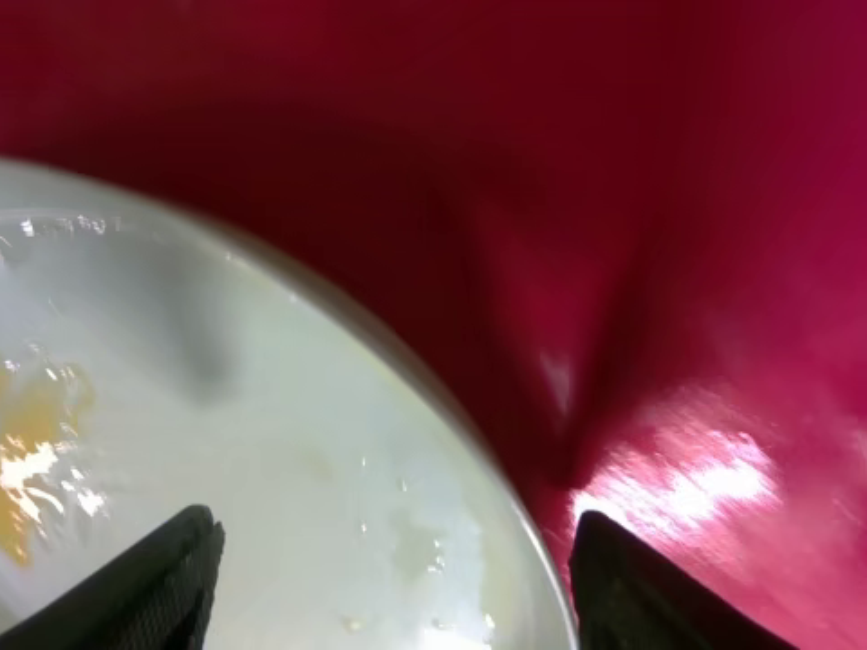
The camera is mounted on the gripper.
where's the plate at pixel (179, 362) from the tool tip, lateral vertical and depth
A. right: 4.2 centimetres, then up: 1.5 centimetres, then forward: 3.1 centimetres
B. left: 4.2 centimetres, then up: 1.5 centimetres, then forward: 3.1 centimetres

B.

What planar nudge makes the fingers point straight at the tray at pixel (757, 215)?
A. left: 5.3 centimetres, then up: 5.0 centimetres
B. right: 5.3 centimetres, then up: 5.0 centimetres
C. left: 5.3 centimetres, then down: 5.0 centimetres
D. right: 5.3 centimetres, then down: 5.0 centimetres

B.

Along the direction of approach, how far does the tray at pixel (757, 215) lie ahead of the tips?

1.2 centimetres

